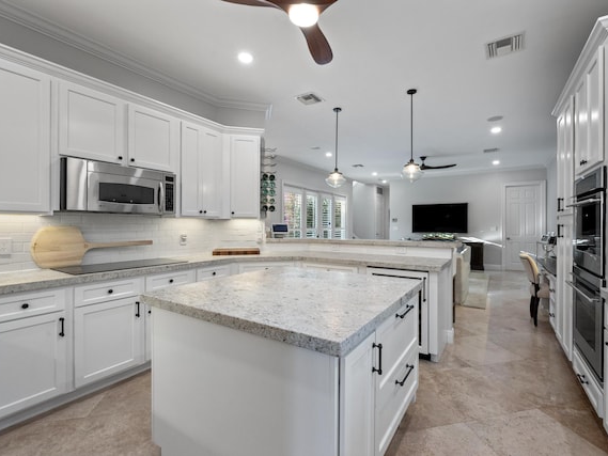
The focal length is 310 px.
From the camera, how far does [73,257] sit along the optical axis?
2602mm

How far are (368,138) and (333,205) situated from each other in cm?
377

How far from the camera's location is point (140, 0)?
86.4 inches

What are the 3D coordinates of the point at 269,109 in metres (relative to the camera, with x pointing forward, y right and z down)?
(4.07, -0.44, -1.56)

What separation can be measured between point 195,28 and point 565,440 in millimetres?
3747

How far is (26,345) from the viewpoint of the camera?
6.44 ft

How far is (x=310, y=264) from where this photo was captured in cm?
337

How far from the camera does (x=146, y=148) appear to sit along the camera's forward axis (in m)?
2.91

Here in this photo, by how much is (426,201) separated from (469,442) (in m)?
8.34

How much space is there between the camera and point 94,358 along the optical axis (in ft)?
7.44

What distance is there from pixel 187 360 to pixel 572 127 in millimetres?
3107

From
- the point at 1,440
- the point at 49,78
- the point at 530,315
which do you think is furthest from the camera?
the point at 530,315

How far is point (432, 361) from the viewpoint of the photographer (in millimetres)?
2714

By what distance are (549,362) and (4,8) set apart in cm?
513

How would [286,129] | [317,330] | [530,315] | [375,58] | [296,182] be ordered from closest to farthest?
[317,330] → [375,58] → [530,315] → [286,129] → [296,182]

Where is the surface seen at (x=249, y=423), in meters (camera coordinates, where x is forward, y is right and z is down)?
(1.17, -0.20, 0.74)

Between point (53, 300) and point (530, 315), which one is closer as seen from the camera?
point (53, 300)

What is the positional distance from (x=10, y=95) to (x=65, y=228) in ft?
3.29

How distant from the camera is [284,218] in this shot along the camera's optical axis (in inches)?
287

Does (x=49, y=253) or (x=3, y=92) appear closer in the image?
(x=3, y=92)

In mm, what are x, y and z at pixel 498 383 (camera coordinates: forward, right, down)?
(2325, 1510, 1208)

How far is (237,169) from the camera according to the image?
12.3 feet

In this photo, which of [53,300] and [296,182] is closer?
[53,300]
